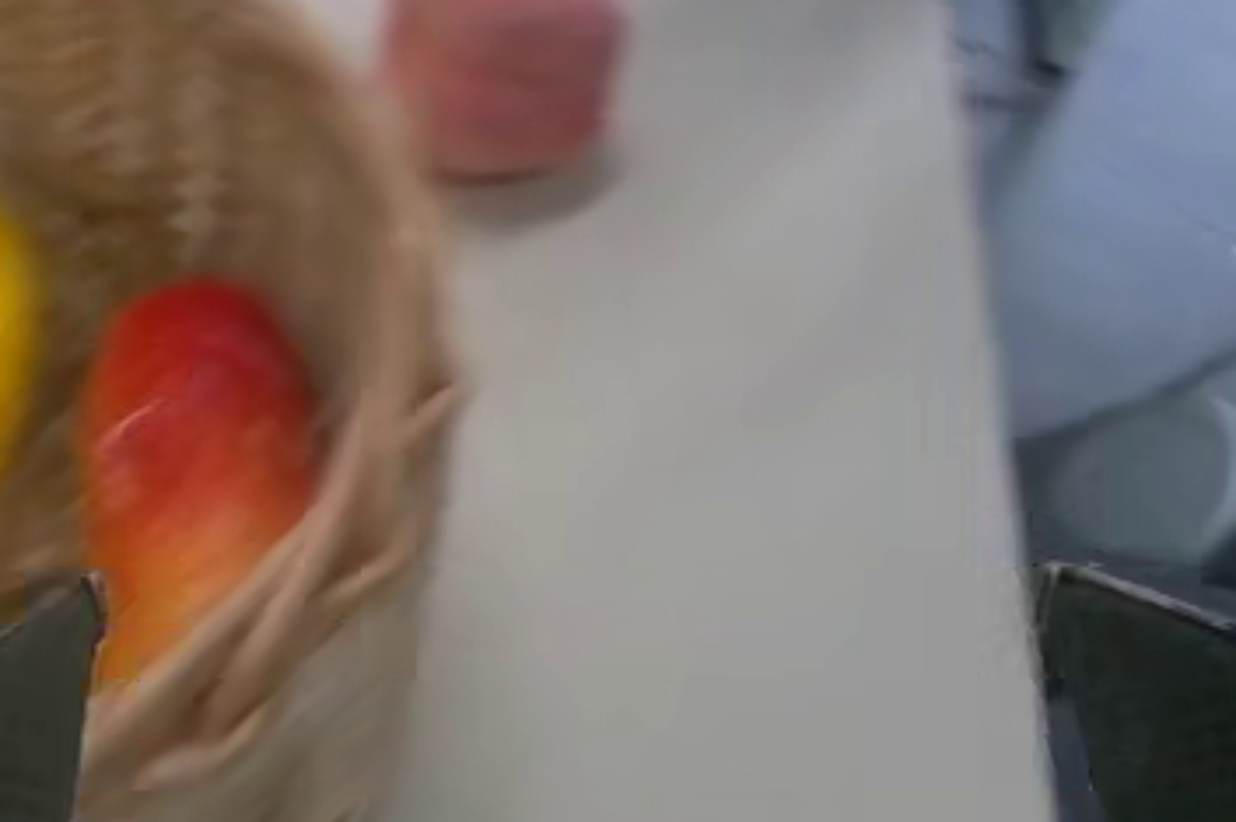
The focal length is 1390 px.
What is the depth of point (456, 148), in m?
0.35
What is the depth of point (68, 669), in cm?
9.5
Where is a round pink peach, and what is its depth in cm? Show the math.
Position in the image: (505, 36)
Edges: (386, 50), (618, 50)
Size in pixels = 618 - 386 = 232 px
Physical size ~ 6.0 cm
Depth = focal length * physical size / size in pixels = 1390 * 6.0 / 232 = 35.9 cm
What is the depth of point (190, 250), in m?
0.29
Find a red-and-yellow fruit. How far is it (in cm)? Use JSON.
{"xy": [194, 404], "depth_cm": 25.4}
